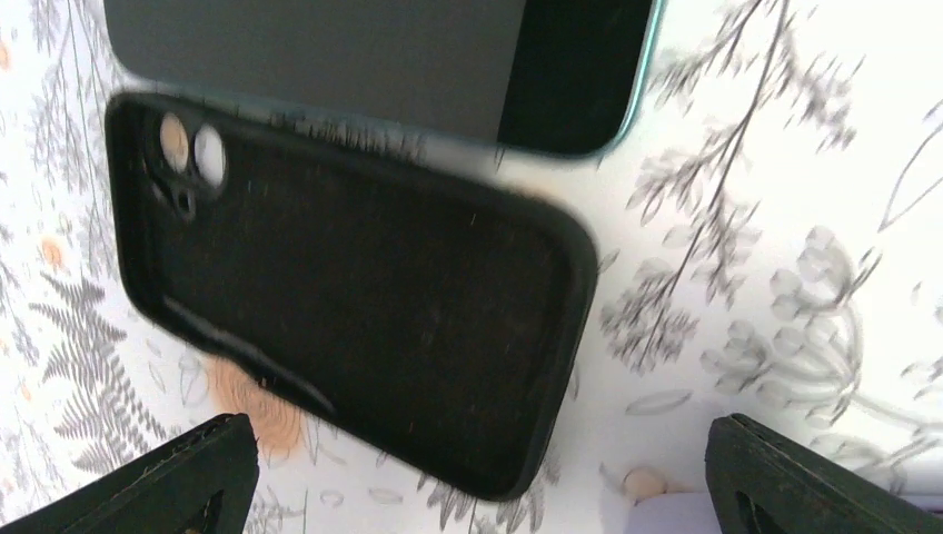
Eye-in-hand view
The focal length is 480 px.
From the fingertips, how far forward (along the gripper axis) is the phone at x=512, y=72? 2.7 centimeters.
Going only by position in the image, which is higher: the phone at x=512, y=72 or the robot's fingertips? The phone at x=512, y=72.
